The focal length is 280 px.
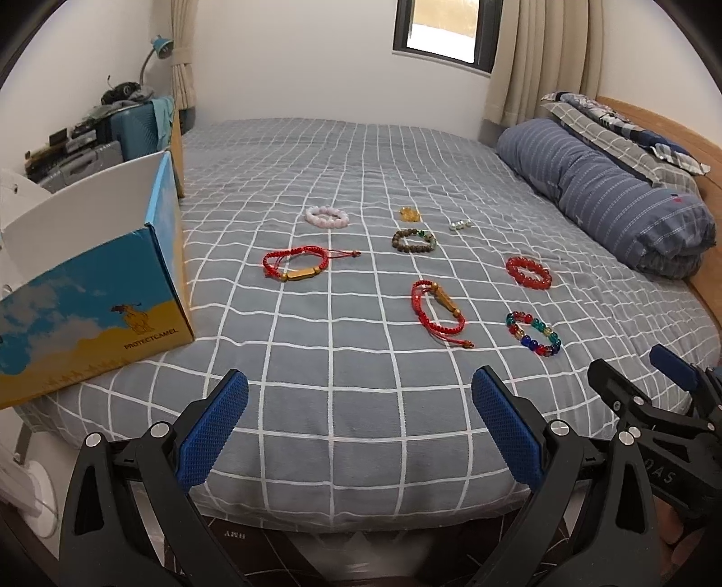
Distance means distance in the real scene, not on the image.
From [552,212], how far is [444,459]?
0.798 m

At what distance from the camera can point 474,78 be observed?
36.57 inches

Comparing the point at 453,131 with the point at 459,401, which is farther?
the point at 453,131

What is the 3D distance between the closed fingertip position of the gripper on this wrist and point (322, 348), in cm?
9.2

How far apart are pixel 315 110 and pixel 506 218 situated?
1031mm

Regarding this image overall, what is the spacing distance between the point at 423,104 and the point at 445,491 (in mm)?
1390

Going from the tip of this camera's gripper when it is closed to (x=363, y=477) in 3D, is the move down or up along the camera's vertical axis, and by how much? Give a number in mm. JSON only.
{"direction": "down", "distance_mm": 83}

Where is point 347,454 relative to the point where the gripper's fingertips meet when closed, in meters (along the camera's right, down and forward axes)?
(-0.007, 0.069, 0.031)

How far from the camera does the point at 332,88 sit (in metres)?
1.001

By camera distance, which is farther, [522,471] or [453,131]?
[453,131]

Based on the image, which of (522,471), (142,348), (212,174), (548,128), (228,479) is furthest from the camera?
(548,128)

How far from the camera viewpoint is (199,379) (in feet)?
0.593

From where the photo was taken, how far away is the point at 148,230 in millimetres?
133

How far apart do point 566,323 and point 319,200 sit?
426 mm

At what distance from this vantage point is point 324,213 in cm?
42.0

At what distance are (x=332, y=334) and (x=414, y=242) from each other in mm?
193

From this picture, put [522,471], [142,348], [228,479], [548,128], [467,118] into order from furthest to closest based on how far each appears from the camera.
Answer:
[467,118], [548,128], [142,348], [228,479], [522,471]

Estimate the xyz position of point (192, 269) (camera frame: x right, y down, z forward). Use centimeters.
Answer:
(-18.8, -3.1, 27.2)

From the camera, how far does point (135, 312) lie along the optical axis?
6.22 inches

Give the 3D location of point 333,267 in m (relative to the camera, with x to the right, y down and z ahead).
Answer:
(-0.028, -0.033, 0.308)

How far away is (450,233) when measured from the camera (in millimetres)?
404

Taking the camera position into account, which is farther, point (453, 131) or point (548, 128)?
point (453, 131)

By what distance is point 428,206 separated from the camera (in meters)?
0.496

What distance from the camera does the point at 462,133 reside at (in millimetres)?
1131

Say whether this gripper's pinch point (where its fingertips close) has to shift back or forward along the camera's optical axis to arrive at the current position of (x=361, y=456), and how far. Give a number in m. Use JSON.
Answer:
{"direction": "forward", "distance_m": 0.031}

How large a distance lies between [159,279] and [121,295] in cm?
3.4

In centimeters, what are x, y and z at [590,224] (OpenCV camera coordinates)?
(61.8, -19.4, 52.9)
